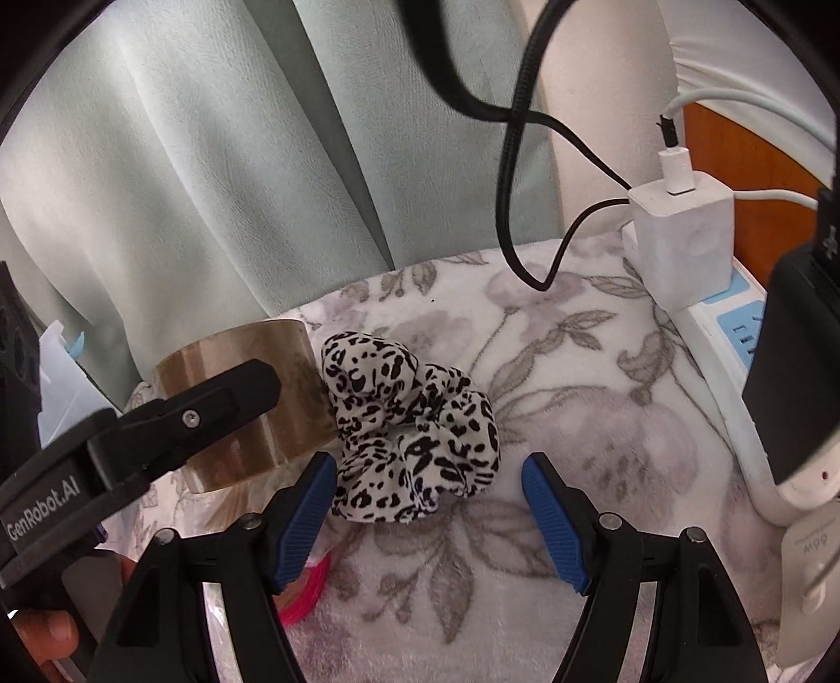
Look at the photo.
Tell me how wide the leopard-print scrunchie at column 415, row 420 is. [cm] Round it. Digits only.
6

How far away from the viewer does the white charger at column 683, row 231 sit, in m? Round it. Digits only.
0.08

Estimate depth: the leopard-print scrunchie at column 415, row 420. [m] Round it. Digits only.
0.13

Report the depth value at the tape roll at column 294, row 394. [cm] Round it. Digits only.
11

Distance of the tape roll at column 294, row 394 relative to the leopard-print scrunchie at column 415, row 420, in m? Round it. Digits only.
0.05

